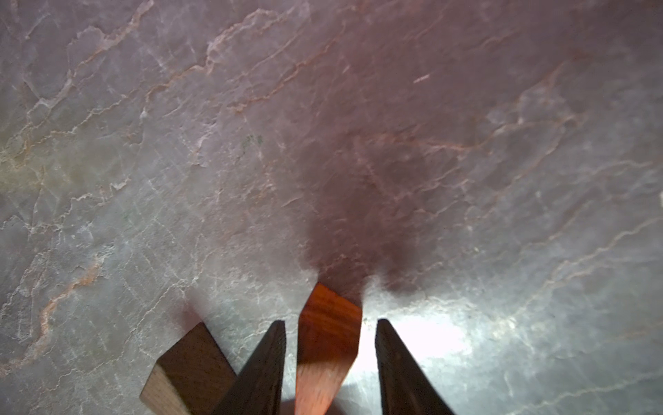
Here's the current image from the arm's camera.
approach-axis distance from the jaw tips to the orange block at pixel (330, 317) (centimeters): 0.9
